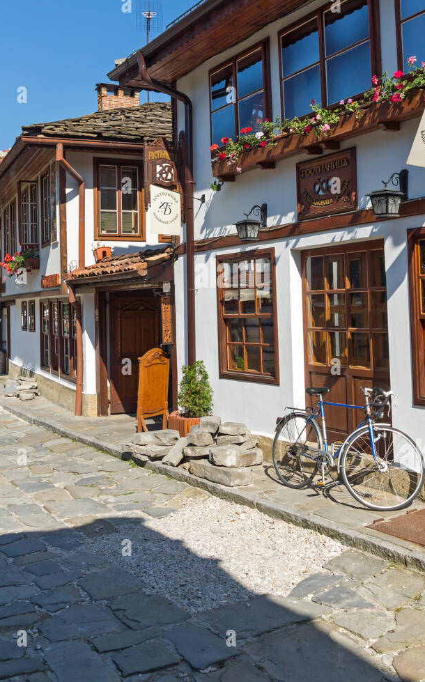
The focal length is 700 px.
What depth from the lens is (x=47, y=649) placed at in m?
4.26

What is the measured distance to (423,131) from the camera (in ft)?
18.2

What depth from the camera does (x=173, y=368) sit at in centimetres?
1082

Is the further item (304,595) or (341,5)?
(341,5)

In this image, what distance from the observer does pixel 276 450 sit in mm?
8386

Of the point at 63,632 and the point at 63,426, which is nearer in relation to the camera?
the point at 63,632

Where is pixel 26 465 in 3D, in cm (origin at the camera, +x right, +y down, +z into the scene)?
(-259, 172, 984)

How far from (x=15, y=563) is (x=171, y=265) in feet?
18.4

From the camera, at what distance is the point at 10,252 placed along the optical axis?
21174 mm

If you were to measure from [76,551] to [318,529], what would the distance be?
83.0 inches

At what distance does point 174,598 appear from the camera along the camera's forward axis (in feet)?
16.4

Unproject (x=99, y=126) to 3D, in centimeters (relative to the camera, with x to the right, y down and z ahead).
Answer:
(-223, -426, 1367)

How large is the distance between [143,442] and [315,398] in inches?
98.8

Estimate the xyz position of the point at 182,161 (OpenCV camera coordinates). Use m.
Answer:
(-0.43, -2.62, 10.02)

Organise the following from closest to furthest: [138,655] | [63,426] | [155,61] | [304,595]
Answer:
[138,655] < [304,595] < [155,61] < [63,426]

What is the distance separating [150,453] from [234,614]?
14.8 feet

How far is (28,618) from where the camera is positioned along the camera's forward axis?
15.5 ft

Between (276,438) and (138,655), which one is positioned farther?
(276,438)

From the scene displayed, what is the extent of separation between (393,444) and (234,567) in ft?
6.83

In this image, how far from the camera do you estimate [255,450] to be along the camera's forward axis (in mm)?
8252

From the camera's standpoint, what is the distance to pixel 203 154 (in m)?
9.79

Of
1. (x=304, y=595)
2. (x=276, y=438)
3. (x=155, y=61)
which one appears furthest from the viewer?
(x=155, y=61)

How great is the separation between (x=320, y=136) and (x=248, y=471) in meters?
3.68
